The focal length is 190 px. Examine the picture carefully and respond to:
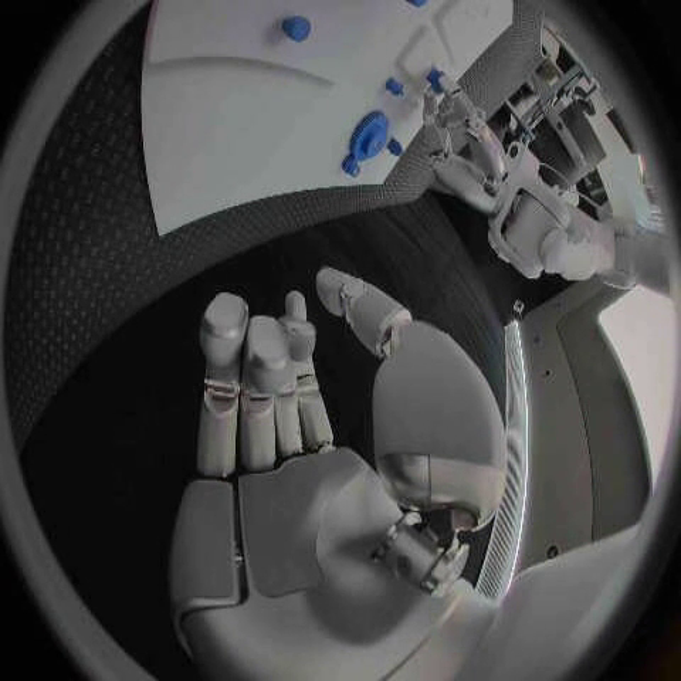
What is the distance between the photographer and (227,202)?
0.15 meters

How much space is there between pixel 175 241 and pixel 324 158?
0.591 ft

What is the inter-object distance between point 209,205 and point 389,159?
31.0 centimetres

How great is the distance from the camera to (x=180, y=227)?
127 mm

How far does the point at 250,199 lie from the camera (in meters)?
0.17

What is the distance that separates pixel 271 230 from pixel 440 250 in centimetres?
198.1

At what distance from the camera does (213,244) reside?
177 millimetres

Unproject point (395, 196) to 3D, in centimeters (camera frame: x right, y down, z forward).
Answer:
(17.2, -33.0, 47.2)

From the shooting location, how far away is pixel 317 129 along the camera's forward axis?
0.484ft

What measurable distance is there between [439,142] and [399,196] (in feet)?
0.59

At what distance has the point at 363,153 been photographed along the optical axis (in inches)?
8.06

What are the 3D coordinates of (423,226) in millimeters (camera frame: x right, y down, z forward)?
(868, -896, 1628)

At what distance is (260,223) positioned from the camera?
0.21 meters

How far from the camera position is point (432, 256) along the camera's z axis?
61.69 inches

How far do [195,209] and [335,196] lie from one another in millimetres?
226

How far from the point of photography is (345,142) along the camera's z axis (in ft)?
0.61

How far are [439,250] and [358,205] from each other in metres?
1.74

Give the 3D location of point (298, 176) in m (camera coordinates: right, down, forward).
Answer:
(-0.042, -0.154, 0.190)
